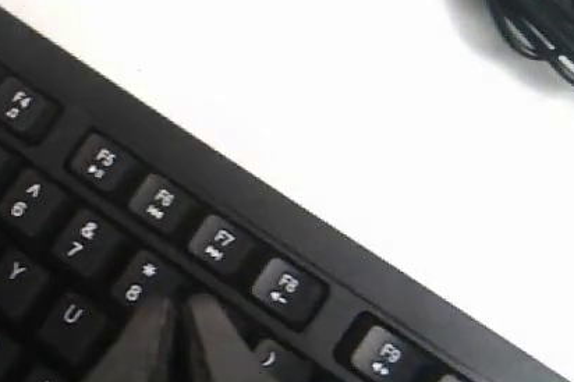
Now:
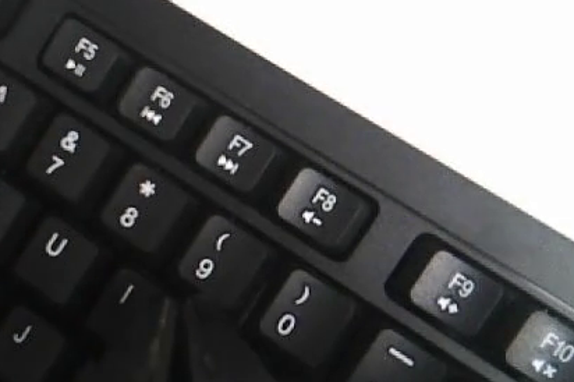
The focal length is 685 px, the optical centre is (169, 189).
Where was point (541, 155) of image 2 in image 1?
[453, 253]
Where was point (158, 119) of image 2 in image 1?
[160, 215]
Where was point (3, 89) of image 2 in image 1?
[36, 187]
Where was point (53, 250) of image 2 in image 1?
[70, 318]
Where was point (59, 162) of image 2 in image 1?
[79, 246]
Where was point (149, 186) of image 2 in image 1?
[151, 268]
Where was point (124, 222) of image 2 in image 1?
[129, 296]
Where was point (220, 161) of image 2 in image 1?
[208, 249]
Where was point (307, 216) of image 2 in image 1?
[274, 296]
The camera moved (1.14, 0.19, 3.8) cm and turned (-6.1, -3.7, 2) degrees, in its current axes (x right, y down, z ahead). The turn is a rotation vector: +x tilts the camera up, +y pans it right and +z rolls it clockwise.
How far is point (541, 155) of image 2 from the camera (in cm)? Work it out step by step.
Same point in image 1: (453, 253)
Lens distortion: small
Corrected for the turn = (453, 253) rotated by (6.1, 3.7, -2) degrees = (506, 170)
Shift in x = 506 - 541 = -35 px
Pixels from centre = 506 - 169 = 337 px
Depth = (focal length * move right - pixels from centre * move ahead) / shift = (685 * 1.14 - 337 * 3.8) / (-35) = (780.9 - 1280.6) / (-35) = -499.7 / (-35) = 14.3 cm
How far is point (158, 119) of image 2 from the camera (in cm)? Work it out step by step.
Same point in image 1: (160, 215)
Lens distortion: small
Corrected for the turn = (160, 215) rotated by (6.1, 3.7, -2) degrees = (204, 141)
Shift in x = 204 - 158 = 46 px
Pixels from centre = 204 - 169 = 35 px
Depth = (focal length * move right - pixels from centre * move ahead) / shift = (685 * 1.14 - 35 * 3.8) / 46 = (780.9 - 133) / 46 = 647.9 / 46 = 14.1 cm
